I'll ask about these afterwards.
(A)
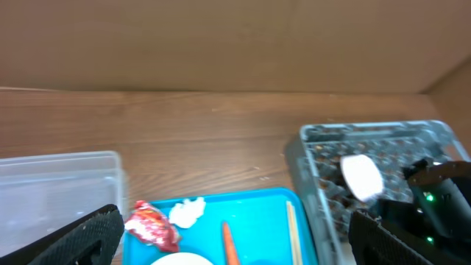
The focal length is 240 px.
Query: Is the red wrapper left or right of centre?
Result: left
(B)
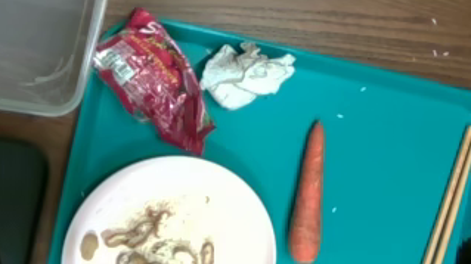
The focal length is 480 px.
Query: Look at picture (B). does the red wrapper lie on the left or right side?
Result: left
